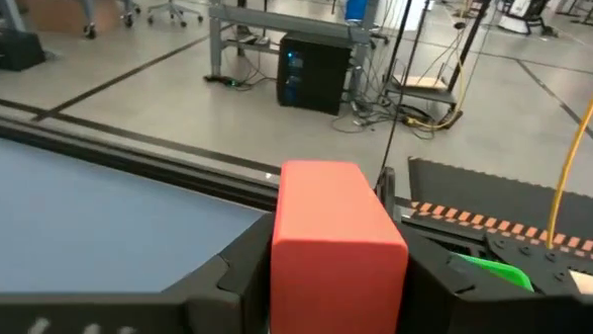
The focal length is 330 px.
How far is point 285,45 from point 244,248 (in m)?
2.27

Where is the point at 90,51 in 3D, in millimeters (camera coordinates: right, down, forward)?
(-1681, -942, 2609)

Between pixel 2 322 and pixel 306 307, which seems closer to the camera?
pixel 2 322

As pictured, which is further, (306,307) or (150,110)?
(150,110)

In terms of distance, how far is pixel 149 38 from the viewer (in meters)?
3.03

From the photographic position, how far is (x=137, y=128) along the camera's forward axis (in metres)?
1.81

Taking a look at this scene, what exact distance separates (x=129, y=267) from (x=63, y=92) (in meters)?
2.28

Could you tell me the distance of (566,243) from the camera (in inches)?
64.07

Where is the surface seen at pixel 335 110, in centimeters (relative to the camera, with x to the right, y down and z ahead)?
(28.6, -41.0, 240.3)

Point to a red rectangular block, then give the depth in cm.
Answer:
(333,251), 7.2 cm

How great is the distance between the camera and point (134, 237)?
265 millimetres

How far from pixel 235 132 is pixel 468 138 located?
5.519 ft

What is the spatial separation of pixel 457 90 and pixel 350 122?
3.875 feet

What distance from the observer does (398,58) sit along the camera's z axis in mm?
2888

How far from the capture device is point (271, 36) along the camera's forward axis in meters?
2.54

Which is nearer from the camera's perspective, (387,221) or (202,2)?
(387,221)

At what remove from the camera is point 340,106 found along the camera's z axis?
2492 mm

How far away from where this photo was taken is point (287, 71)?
229.5 centimetres
